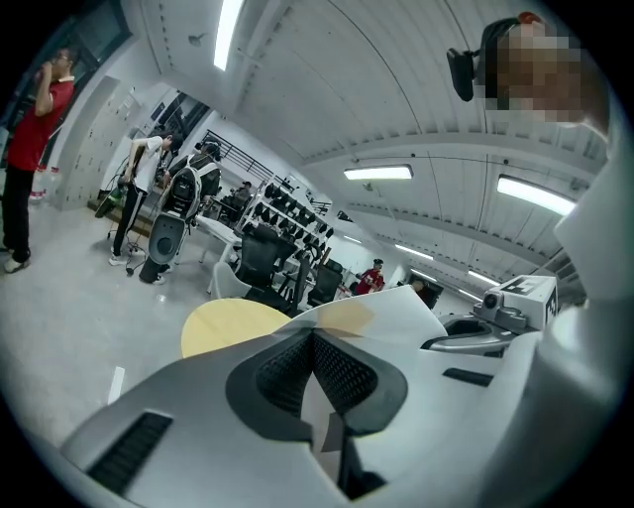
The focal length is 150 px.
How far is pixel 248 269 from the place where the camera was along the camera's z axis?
4.134 ft

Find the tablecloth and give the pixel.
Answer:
(381,317)

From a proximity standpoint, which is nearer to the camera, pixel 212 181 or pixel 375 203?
pixel 212 181

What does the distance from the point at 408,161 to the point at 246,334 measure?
2659mm

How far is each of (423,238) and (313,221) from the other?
3.113 metres

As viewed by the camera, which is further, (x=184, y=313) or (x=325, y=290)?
(x=325, y=290)

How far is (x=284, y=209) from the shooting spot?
9.805ft

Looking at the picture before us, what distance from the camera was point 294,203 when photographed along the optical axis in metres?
2.982

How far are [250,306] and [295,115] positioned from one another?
2.833 m

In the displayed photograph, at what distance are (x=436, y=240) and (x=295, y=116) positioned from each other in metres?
4.208

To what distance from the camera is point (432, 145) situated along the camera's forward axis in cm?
115.4

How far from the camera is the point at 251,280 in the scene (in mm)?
1686

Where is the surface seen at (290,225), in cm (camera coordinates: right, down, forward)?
(-50.8, -61.9, 315.3)

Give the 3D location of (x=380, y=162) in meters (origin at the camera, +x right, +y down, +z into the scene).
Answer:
(1.085, -1.510, 2.106)

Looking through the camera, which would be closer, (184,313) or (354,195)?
(184,313)

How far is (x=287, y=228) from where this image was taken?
310.0cm

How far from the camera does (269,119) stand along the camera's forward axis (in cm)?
223.6

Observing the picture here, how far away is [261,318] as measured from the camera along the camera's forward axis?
68.3cm
